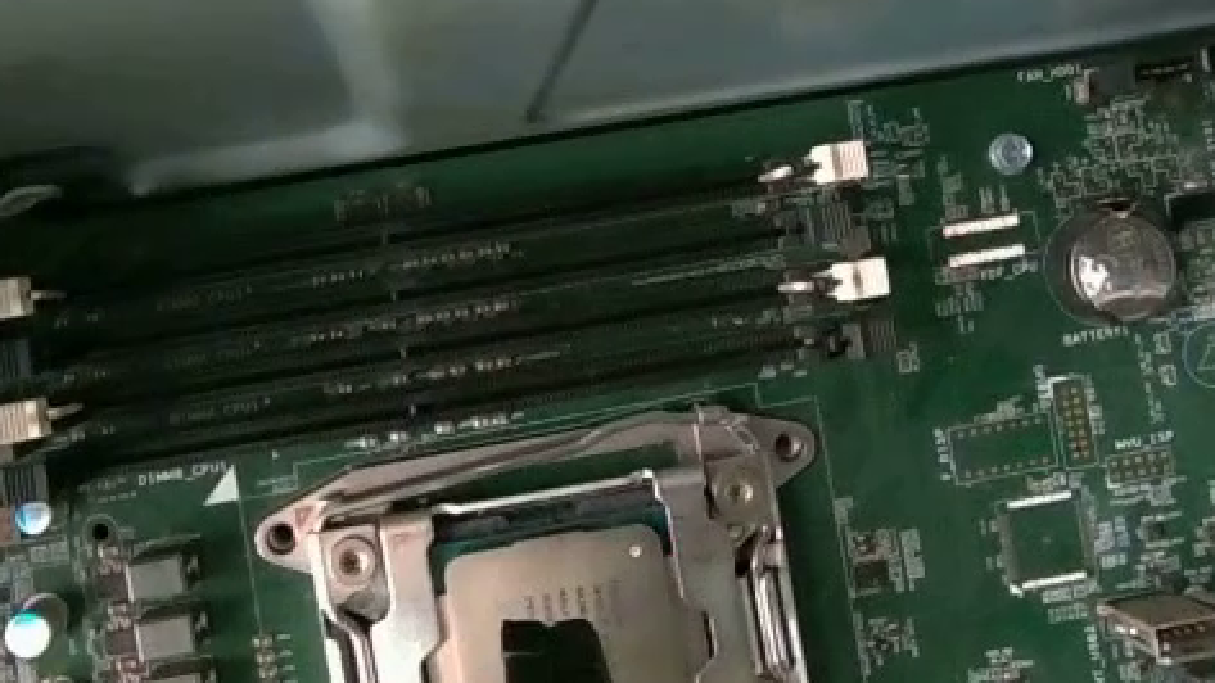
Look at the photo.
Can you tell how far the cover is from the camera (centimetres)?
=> 17.8 cm.
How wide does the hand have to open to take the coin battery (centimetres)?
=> 2.2 cm.
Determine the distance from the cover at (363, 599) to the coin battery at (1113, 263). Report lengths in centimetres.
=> 15.0 cm.
